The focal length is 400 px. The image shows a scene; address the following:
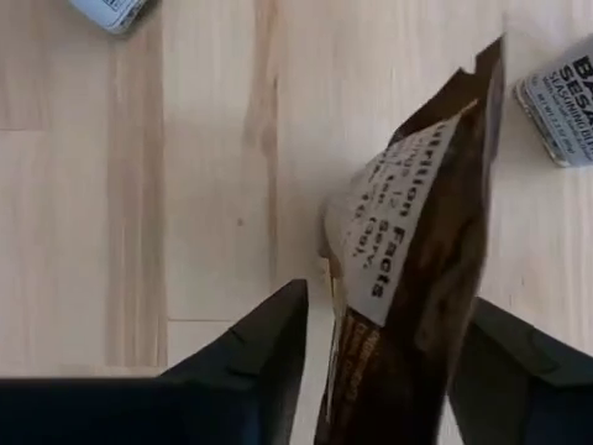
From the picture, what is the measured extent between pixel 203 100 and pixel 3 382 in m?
0.14

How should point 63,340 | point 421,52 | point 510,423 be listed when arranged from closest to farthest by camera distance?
1. point 510,423
2. point 421,52
3. point 63,340

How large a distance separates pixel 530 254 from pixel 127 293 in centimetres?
17.1

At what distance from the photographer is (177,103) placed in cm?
16.8

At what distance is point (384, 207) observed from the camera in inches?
2.70

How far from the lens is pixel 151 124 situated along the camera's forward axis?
0.558 feet

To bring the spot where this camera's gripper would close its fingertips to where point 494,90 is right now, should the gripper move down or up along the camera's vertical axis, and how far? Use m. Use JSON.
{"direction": "up", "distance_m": 0.038}

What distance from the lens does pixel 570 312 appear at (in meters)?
0.16

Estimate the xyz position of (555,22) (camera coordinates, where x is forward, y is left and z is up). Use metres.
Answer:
(0.152, -0.104, 0.081)

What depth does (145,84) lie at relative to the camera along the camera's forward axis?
16.9 centimetres

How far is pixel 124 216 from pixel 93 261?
0.078 feet

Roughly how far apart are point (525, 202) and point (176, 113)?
0.15 metres

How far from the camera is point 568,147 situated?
0.14m

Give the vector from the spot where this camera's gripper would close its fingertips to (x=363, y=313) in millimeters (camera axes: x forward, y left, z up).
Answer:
(-44, 9, 4)

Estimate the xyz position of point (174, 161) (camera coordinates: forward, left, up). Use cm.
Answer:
(17.0, 5.0, 2.5)

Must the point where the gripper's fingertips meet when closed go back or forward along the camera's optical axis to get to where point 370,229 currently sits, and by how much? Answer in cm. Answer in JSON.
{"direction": "back", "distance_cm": 3.8}

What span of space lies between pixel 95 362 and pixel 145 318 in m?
0.03

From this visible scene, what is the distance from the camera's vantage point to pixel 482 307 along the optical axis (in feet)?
0.27

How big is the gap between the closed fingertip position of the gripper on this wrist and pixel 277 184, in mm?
74

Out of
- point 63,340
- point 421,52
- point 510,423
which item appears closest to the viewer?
point 510,423

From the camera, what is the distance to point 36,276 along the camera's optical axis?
0.18 meters

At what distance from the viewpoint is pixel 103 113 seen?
172 millimetres

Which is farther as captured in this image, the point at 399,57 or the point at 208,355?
the point at 399,57

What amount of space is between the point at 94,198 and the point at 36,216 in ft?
0.09

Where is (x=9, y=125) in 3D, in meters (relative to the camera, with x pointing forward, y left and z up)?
(0.176, 0.119, 0.040)

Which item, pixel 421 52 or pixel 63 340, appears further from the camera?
pixel 63 340

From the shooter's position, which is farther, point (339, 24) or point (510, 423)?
point (339, 24)
